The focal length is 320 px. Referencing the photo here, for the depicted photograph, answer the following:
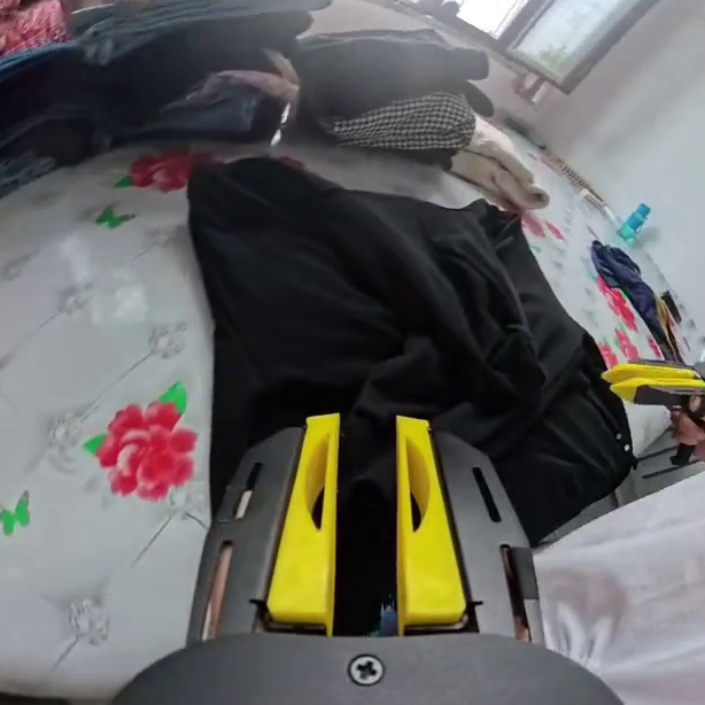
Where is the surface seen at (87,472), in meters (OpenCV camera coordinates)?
(-0.237, 0.091, 0.216)

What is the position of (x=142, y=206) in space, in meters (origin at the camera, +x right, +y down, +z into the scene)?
(-0.306, -0.229, 0.405)

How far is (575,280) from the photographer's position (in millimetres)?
774

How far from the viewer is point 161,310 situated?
0.325m

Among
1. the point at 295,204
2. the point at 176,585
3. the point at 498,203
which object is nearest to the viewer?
the point at 176,585

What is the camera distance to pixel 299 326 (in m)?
0.324

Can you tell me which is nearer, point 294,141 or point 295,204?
point 295,204

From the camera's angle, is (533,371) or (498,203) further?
(498,203)

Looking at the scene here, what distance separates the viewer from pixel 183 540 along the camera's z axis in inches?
8.28

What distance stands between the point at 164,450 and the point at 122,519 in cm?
7.1

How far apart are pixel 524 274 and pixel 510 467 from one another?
0.374 meters

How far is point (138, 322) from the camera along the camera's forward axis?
309 mm

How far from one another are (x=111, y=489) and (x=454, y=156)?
98.2cm

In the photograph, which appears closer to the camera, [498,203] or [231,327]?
[231,327]

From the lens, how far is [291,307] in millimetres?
335

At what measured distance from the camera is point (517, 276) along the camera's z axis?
1.761ft

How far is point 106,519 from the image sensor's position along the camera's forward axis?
0.199 m

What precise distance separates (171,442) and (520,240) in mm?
675

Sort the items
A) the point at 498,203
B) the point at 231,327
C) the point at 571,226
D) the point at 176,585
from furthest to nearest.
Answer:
the point at 571,226, the point at 498,203, the point at 231,327, the point at 176,585

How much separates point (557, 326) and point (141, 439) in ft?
1.878

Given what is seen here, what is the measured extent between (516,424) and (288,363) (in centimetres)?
26.4

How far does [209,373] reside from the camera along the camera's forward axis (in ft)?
0.995

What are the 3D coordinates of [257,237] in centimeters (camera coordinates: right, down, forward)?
(-11.9, -14.8, 39.4)
